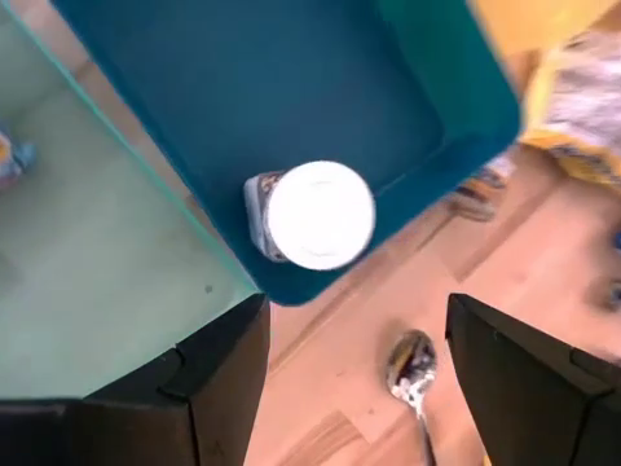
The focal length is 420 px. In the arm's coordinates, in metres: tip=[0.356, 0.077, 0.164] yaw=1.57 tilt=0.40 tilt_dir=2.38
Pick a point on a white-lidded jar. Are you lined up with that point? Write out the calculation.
White-lidded jar: pixel (311, 205)
Where the gripper would land: (304, 274)
Error right in the image ≈ 0.002 m
Error up in the image ≈ 0.029 m
Image right, in the arm's axes = (cos(yaw), sin(yaw)) = (cos(1.57), sin(1.57)) = (0.001, 1.000)
Image up, in the arm's axes = (-sin(yaw), cos(yaw)) = (-1.000, 0.001)
Move = error right × image right + error up × image up = 0.002 × (0.001, 1.000) + 0.029 × (-1.000, 0.001) = (-0.029, 0.002) m
Target = tip + move = (0.356, 0.077) + (-0.029, 0.002) = (0.327, 0.079) m
Length of the move = √((-0.029)² + 0.002²) = 0.029 m
Lined up (within 0.02 m)? 0.029 ≥ 0.02, so no
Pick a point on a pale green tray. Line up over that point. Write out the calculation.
Pale green tray: pixel (69, 276)
Where the gripper would land: (304, 274)
Error right in the image ≈ -0.117 m
Error up in the image ≈ -0.011 m
Image right, in the arm's axes = (cos(yaw), sin(yaw)) = (cos(1.57), sin(1.57)) = (0.001, 1.000)
Image up, in the arm's axes = (-sin(yaw), cos(yaw)) = (-1.000, 0.001)
Move = error right × image right + error up × image up = -0.117 × (0.001, 1.000) + (-0.011) × (-1.000, 0.001) = (0.011, -0.117) m
Target = tip + move = (0.356, 0.077) + (0.011, -0.117) = (0.367, -0.040) m
Length of the move = √(0.011² + (-0.117)²) = 0.118 m
Lined up already (within 0.02 m)? 0.118 ≥ 0.02, so no
